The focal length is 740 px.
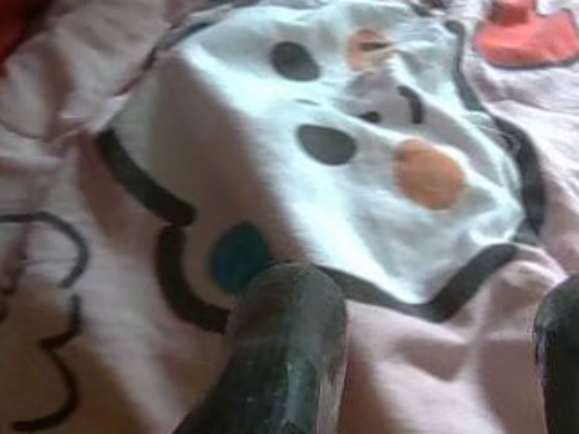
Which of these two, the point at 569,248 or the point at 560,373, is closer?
the point at 560,373

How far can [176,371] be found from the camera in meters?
0.226

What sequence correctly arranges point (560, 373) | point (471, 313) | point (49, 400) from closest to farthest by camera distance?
point (560, 373) → point (471, 313) → point (49, 400)

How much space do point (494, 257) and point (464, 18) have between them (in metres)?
0.150

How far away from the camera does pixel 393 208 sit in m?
0.239

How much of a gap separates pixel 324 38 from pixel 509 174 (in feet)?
0.317

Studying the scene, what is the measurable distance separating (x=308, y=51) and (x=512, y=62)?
3.73 inches

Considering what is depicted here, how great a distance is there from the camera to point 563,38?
1.102 ft

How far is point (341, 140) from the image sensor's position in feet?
0.834

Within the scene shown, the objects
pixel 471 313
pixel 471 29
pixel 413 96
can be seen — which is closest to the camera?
pixel 471 313

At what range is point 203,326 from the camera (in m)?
0.232

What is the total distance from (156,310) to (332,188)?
0.068 m

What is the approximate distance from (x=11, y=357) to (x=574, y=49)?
269 mm

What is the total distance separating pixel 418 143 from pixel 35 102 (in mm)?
171

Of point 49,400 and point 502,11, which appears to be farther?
point 502,11

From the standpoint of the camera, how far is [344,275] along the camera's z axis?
21.1 centimetres

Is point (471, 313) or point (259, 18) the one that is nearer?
point (471, 313)

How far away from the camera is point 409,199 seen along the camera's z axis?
24.3 centimetres

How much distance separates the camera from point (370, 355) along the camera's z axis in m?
0.198

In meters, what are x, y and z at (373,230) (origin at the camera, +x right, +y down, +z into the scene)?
(0.027, 0.005, 0.232)

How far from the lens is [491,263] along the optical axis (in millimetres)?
228

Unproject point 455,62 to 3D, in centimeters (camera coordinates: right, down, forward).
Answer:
(7.1, -6.7, 31.3)

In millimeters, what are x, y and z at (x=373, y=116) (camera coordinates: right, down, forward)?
(32, -38, 277)
